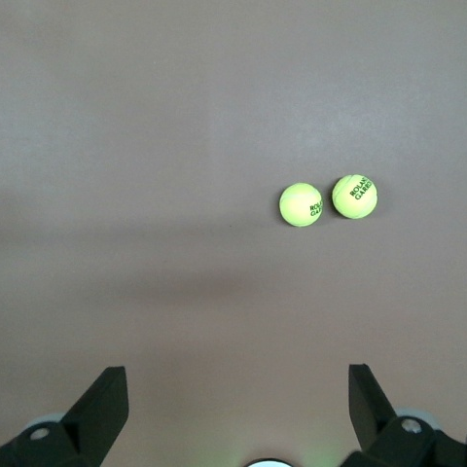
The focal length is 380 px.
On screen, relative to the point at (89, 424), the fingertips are higher.
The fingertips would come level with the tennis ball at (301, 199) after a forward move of 16 inches.
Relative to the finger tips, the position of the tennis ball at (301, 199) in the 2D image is higher.
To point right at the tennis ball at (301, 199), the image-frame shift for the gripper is up.
